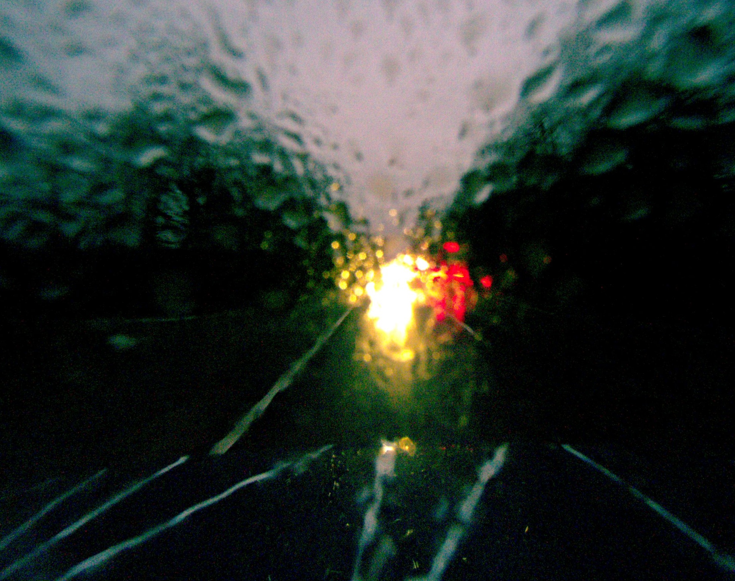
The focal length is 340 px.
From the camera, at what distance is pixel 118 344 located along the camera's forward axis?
10.6 m

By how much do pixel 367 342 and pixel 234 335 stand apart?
450 cm

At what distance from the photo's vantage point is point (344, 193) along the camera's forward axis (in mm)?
52182

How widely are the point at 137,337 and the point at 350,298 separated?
10.5m

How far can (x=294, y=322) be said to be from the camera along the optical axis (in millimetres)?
11728

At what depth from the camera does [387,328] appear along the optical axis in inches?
367

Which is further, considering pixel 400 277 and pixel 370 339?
pixel 400 277

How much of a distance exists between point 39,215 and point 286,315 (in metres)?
27.8

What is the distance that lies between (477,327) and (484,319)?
128 centimetres

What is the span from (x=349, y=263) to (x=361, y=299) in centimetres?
5872

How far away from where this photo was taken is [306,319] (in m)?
12.3

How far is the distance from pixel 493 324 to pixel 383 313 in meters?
4.26

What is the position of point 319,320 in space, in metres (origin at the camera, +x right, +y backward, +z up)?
(-1.57, -11.75, -0.99)

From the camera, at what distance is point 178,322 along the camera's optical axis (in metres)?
15.9

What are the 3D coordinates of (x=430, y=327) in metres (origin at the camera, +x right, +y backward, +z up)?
(1.70, -9.13, -0.97)

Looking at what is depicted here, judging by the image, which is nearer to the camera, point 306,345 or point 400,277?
point 306,345

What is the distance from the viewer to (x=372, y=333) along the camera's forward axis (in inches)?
353

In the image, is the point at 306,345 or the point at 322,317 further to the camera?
the point at 322,317

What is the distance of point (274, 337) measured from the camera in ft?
30.9

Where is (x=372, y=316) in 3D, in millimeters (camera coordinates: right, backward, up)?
(192, -11969, -885)

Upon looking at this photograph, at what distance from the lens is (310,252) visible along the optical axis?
1752 inches

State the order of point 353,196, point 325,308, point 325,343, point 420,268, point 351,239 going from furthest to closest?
point 351,239 > point 353,196 > point 420,268 > point 325,308 > point 325,343

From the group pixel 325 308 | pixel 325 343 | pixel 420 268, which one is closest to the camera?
pixel 325 343
